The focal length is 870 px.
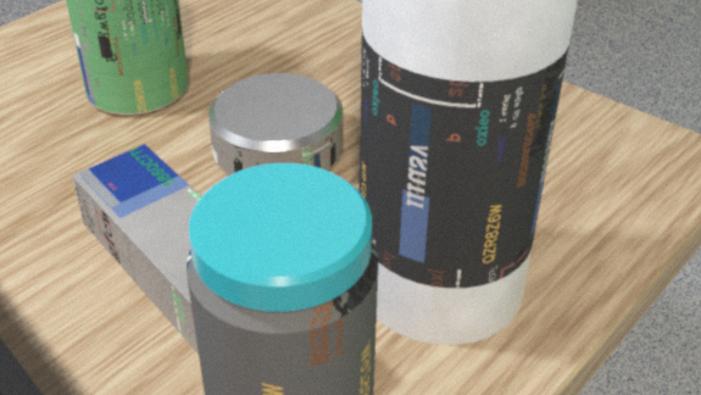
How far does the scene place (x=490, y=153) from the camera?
0.366 meters

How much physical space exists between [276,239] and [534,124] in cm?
14.4

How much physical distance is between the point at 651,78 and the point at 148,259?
1.559m

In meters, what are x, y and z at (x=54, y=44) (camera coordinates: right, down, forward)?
(-0.234, -0.121, 0.669)

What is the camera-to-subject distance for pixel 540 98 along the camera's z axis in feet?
1.180

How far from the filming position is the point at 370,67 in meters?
0.369

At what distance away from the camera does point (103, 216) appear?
46.7 centimetres

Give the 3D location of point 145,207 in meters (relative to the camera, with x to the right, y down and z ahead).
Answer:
(-0.110, 0.006, 0.461)

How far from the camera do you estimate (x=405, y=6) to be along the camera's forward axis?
0.332 m

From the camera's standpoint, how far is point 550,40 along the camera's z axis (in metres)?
0.343

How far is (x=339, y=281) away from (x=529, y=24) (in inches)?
5.14

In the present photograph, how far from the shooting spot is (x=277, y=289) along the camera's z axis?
261mm

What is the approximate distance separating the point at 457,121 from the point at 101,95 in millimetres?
314

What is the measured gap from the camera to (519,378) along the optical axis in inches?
16.80
